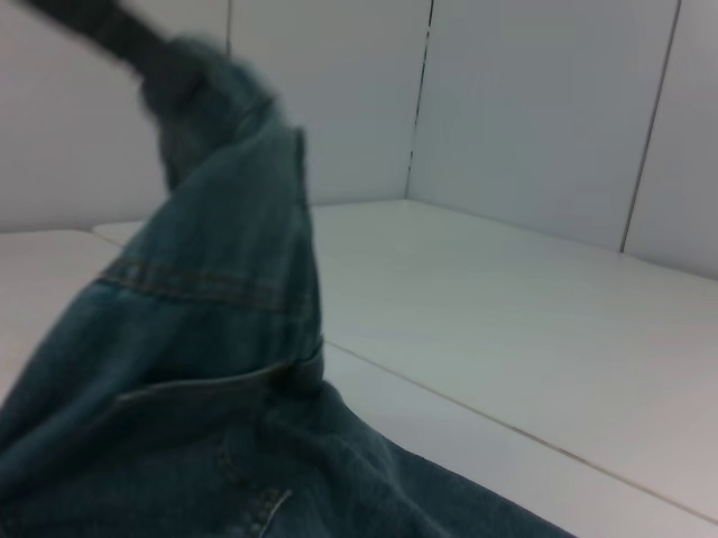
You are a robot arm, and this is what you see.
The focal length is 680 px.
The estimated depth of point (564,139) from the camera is 39 inches.
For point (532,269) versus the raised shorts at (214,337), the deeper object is point (532,269).
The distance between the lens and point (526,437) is 16 inches.
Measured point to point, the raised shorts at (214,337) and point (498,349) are 11 inches apart.
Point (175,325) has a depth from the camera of 13 inches.
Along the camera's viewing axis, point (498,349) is 22 inches out.
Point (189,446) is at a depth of 12 inches.
